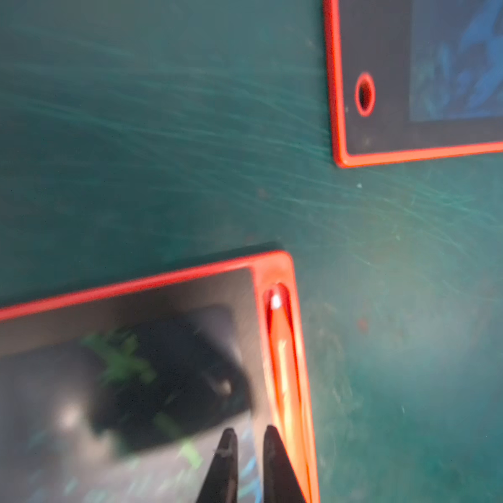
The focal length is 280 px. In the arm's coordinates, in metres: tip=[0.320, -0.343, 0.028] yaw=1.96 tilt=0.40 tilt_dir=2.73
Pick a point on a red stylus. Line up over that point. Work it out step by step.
Red stylus: pixel (281, 369)
Going straight down, the gripper lands at: (241, 403)
Gap right in the picture ≈ 0.016 m
Gap up in the picture ≈ 0.011 m
Picture right, in the arm's axes = (cos(yaw), sin(yaw)) = (cos(1.96), sin(1.96)) = (-0.379, 0.925)
Picture up, in the arm's axes = (-sin(yaw), cos(yaw)) = (-0.925, -0.379)
Move = gap right * picture right + gap up * picture up = 0.016 * (-0.379, 0.925) + 0.011 * (-0.925, -0.379) = (-0.016, 0.011) m
Target = tip + move = (0.320, -0.343) + (-0.016, 0.011) = (0.304, -0.332) m
Distance to move = sqrt((-0.016)^2 + 0.011^2) = 0.019 m
Lined up before the move (within 0.02 m)? 0.019 < 0.02, so yes
